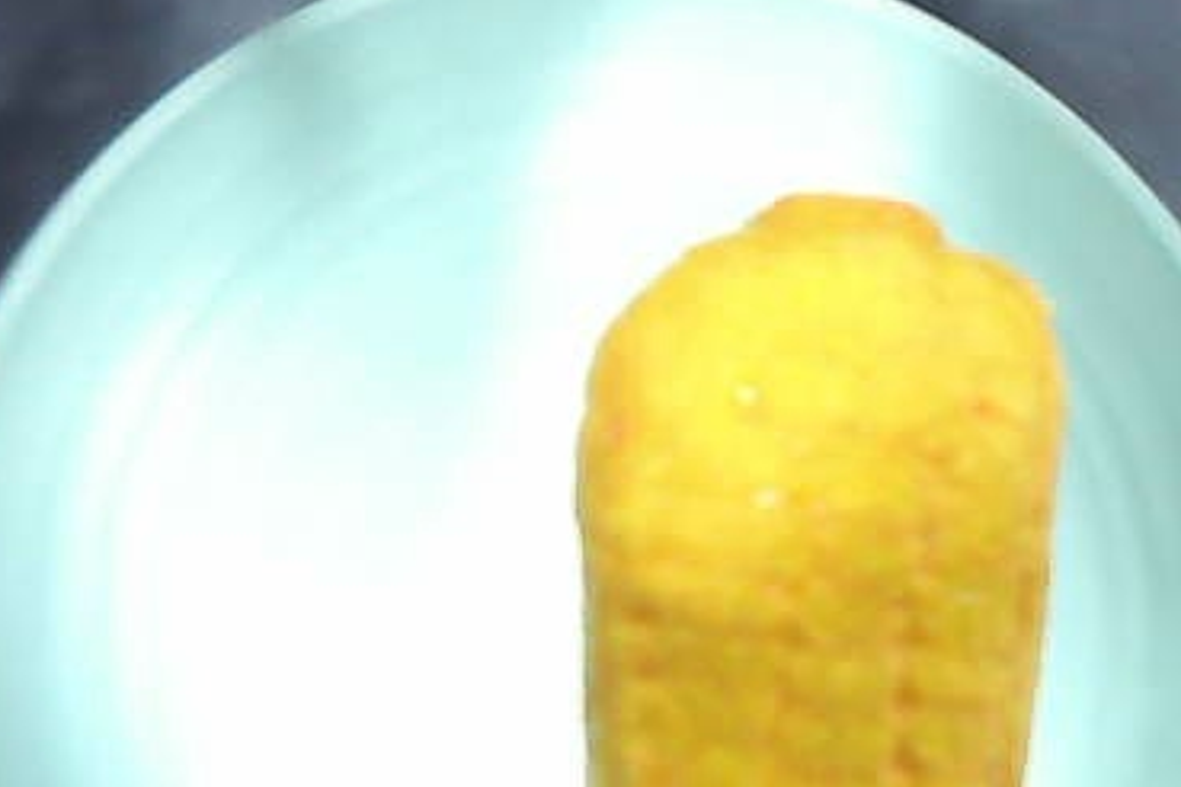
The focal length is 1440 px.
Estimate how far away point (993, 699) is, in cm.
9.6
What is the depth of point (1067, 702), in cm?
23.3
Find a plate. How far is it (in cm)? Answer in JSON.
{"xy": [203, 622], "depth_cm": 22.3}
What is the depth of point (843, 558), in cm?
8.9
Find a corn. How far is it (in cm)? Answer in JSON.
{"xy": [820, 743], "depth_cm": 9.1}
